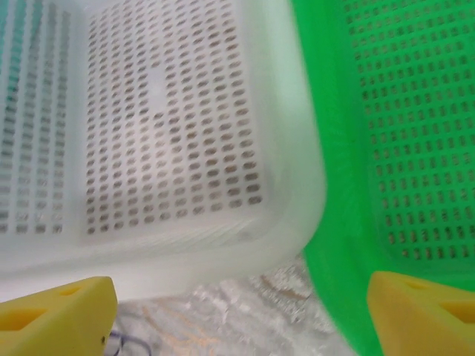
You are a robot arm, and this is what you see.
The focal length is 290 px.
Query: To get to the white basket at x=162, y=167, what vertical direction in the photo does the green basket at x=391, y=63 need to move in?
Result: down
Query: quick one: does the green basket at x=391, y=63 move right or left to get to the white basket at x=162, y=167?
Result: left
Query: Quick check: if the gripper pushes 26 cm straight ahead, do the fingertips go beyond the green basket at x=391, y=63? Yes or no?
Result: Yes.
